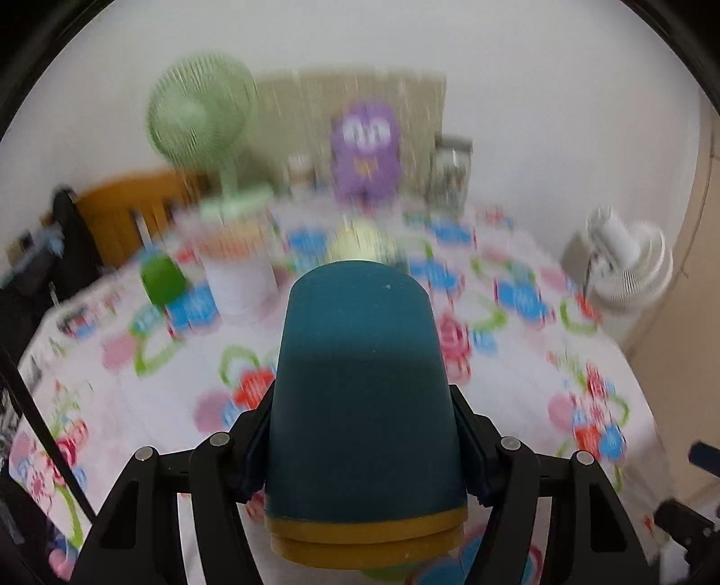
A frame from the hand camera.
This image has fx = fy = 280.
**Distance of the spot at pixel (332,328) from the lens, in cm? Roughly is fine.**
about 9 cm

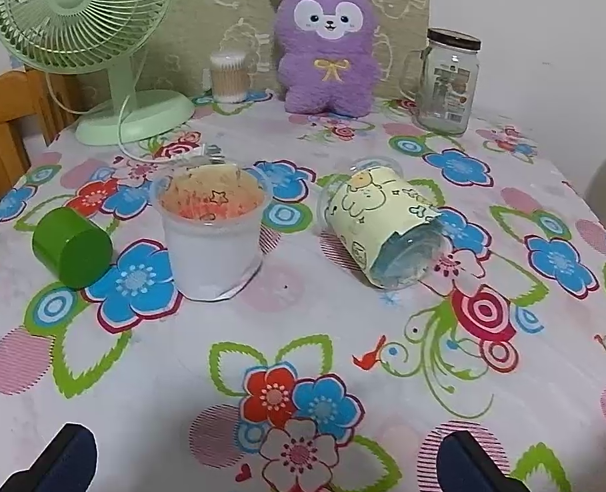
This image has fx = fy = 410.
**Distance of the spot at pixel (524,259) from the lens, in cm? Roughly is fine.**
about 33 cm

